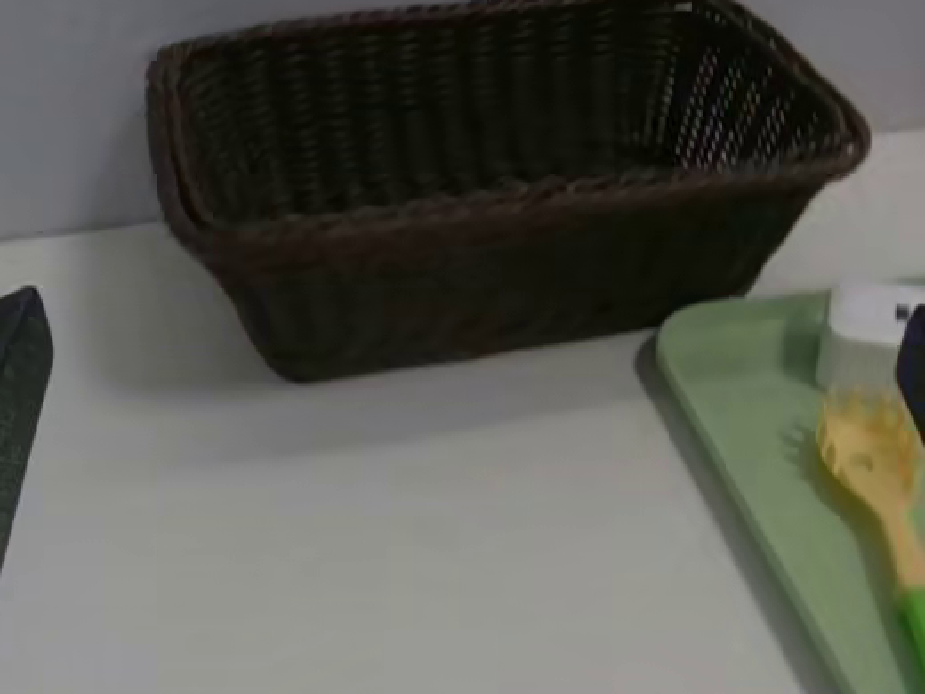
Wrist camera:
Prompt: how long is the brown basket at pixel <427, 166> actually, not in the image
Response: 28.8 centimetres end to end.

